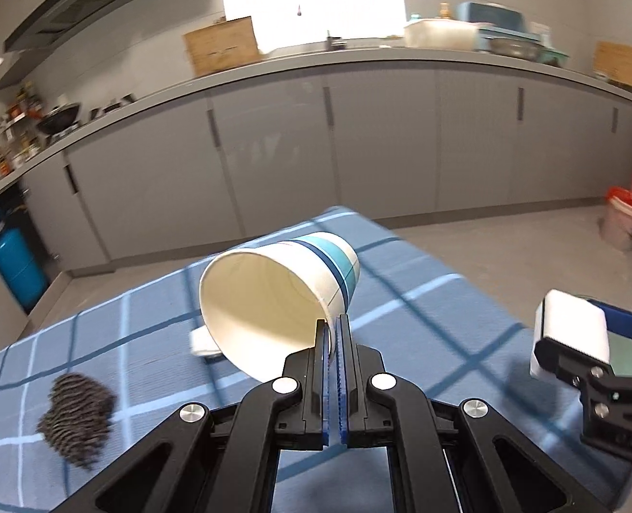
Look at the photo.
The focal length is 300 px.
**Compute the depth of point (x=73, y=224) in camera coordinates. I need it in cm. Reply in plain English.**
Measured from the camera, point (x=73, y=224) is 122 cm away.

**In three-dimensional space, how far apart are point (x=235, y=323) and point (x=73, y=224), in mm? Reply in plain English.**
From point (x=235, y=323) to point (x=73, y=224) it is 1682 mm.

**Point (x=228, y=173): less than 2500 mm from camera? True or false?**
True.

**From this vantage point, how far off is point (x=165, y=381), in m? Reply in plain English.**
The distance from the camera to point (x=165, y=381) is 0.26 m.

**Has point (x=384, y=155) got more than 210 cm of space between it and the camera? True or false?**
False.

